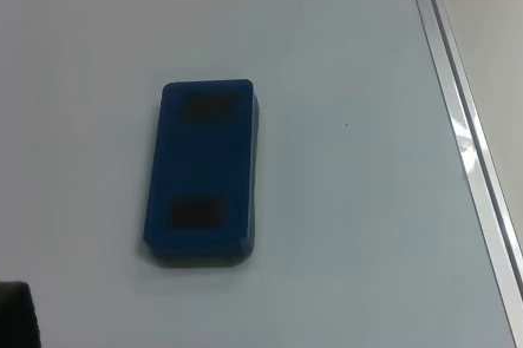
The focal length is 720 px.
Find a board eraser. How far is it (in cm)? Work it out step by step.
Pixel: (202, 171)
Edge pixels: (151, 170), (254, 174)
Apparent size = sqrt((254 - 151)^2 + (174 - 170)^2) = 103 px
True size ≈ 5.7 cm
Distance = focal length * true size / apparent size = 720 * 5.7 / 103 = 39.8 cm
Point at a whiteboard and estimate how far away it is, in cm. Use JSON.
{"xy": [89, 10], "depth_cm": 50.8}
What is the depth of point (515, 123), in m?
0.44
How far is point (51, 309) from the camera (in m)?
0.37
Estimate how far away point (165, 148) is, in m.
0.41
